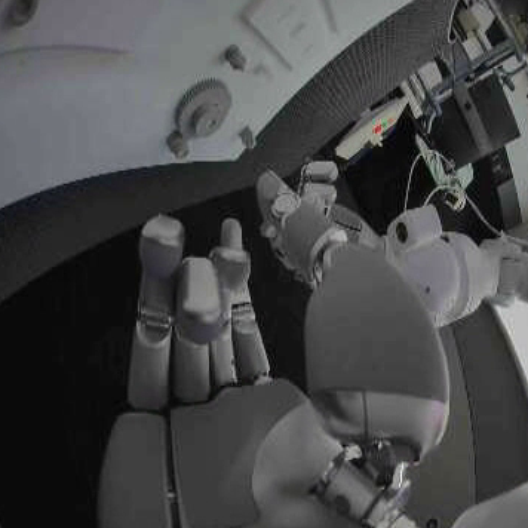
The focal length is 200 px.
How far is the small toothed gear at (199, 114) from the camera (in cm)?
17.2
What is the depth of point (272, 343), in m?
0.778
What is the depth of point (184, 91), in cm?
14.2
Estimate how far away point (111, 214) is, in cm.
21.3
